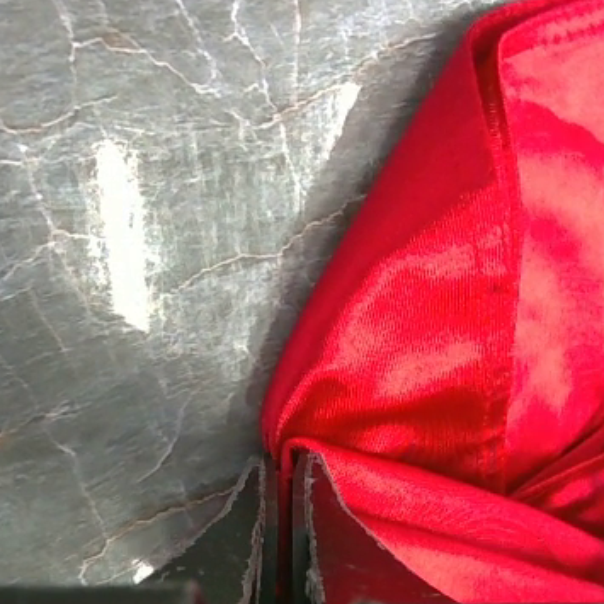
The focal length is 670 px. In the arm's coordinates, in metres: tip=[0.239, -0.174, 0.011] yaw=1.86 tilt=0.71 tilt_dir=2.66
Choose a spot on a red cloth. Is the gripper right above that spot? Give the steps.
Red cloth: pixel (564, 325)
Going straight down, the gripper lands at: (277, 461)
Error right in the image ≈ 0.093 m
Error up in the image ≈ 0.017 m
Image right, in the arm's axes = (cos(yaw), sin(yaw)) = (cos(1.86), sin(1.86)) = (-0.285, 0.958)
Image up, in the arm's axes = (-sin(yaw), cos(yaw)) = (-0.958, -0.285)
Move = error right × image right + error up × image up = 0.093 × (-0.285, 0.958) + 0.017 × (-0.958, -0.285) = (-0.043, 0.084) m
New position = tip + move = (0.239, -0.174) + (-0.043, 0.084) = (0.196, -0.090) m
Distance to move = √((-0.043)² + 0.084²) = 0.094 m
Lined up (within 0.02 m)? 0.094 ≥ 0.02, so no
